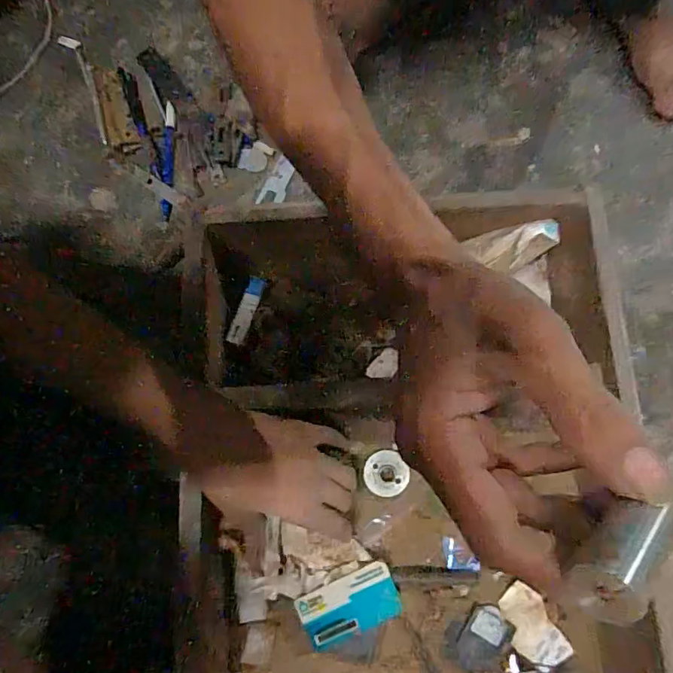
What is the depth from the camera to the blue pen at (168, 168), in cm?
55.0
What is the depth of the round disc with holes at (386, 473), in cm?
46.1
